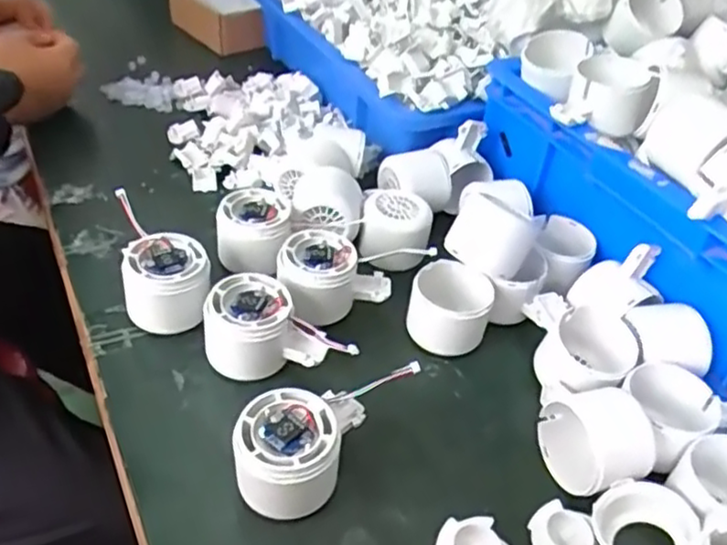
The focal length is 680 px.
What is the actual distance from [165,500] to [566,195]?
395mm

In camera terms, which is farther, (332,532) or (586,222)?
(586,222)

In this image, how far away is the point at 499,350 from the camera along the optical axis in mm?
511

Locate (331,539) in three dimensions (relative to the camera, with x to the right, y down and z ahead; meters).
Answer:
(-0.018, 0.150, 0.382)

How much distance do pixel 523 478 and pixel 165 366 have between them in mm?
248

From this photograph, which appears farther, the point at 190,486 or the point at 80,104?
the point at 80,104

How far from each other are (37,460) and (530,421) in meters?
0.436

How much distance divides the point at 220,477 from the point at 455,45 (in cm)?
46.8

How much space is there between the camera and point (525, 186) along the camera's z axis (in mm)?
598

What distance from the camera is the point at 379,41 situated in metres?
0.667

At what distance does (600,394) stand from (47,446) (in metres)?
0.478

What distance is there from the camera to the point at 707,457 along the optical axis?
42.4cm

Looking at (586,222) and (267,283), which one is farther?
(586,222)

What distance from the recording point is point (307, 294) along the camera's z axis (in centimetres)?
47.1

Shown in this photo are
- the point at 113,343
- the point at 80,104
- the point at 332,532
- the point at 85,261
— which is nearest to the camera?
the point at 332,532

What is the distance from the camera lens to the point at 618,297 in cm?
49.3

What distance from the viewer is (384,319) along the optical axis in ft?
1.695

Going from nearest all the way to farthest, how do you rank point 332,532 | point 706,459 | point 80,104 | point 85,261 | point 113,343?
point 332,532 < point 706,459 < point 113,343 < point 85,261 < point 80,104

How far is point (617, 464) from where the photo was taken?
40.5 cm

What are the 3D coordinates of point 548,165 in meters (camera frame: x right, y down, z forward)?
(0.158, -0.092, 0.583)

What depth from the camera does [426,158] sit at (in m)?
0.612

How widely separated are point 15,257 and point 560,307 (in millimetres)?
718

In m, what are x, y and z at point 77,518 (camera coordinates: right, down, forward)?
(-0.260, 0.224, 0.617)
